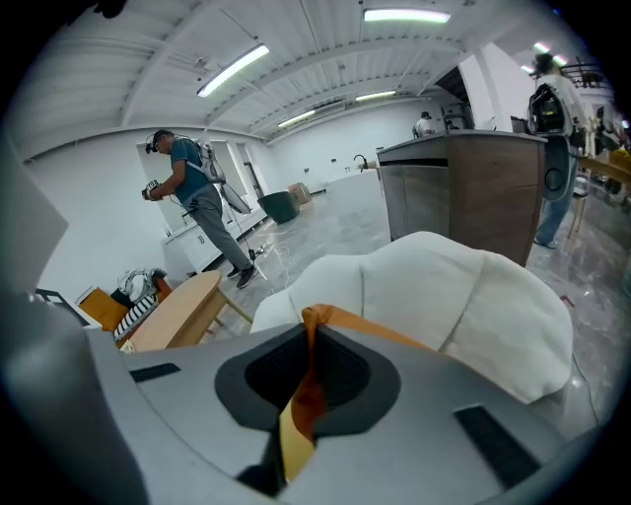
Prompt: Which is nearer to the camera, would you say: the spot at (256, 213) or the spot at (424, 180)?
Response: The spot at (424, 180)

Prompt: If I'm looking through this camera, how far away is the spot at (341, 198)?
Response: Approx. 2.21 metres

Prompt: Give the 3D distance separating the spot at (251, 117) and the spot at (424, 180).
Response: Approx. 4.67 metres

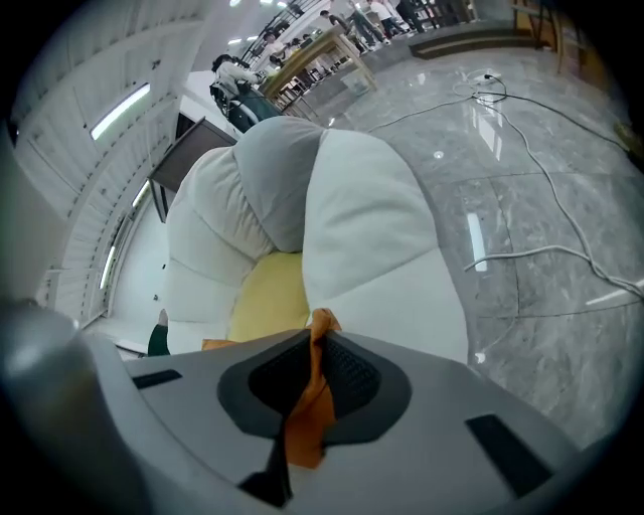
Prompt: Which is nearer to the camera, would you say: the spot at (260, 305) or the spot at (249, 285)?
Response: The spot at (260, 305)

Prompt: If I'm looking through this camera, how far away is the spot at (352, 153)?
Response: Approx. 0.18 metres

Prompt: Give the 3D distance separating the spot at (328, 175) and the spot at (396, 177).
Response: Approx. 0.09 metres

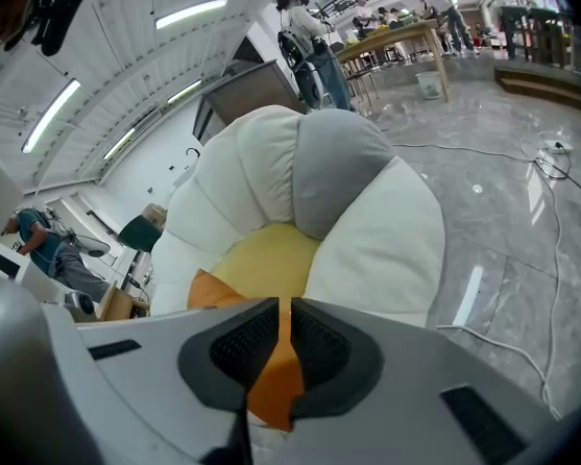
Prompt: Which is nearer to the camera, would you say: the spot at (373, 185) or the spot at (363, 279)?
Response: The spot at (363, 279)

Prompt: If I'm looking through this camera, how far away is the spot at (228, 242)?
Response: Approx. 0.56 metres

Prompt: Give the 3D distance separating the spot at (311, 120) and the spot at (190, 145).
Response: Approx. 5.64 metres

